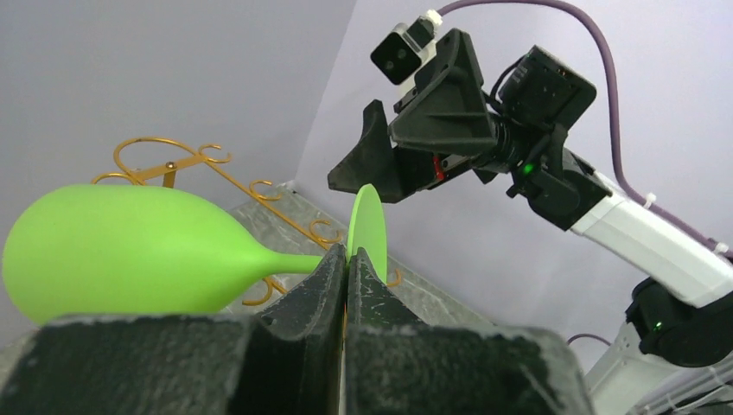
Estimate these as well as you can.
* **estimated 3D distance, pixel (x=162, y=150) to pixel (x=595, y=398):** 0.73 m
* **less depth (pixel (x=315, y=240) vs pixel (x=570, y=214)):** pixel (x=570, y=214)
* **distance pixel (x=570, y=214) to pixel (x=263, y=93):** 0.55 m
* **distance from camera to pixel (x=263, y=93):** 0.68 m
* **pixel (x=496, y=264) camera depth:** 0.86 m
